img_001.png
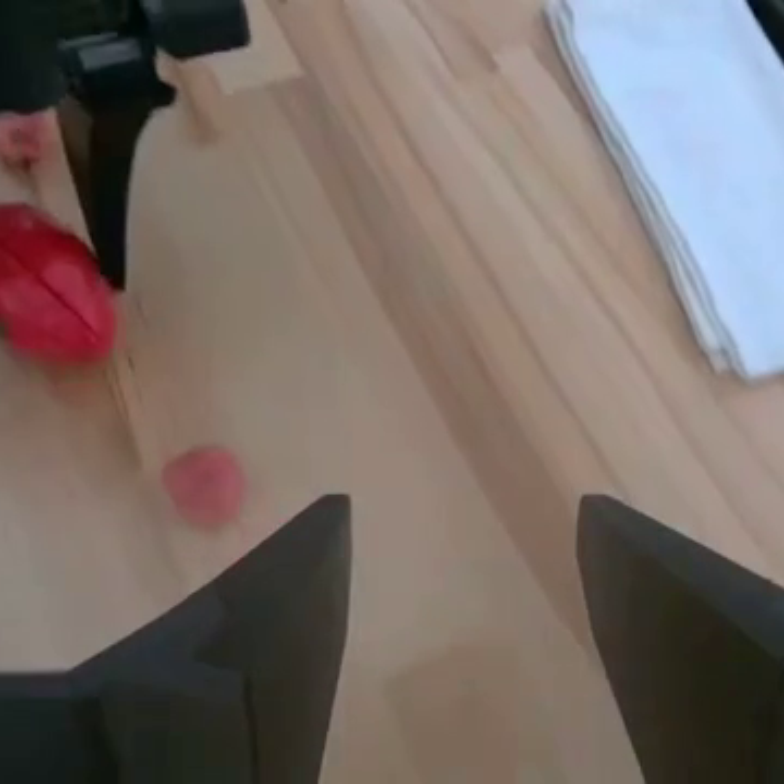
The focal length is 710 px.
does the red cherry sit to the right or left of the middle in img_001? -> left
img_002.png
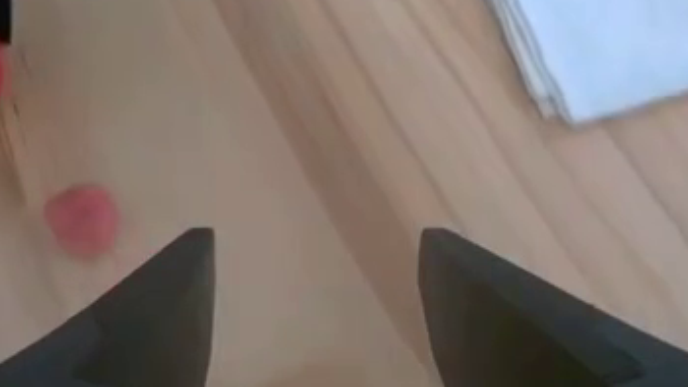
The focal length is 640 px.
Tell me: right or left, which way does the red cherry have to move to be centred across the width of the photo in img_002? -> right
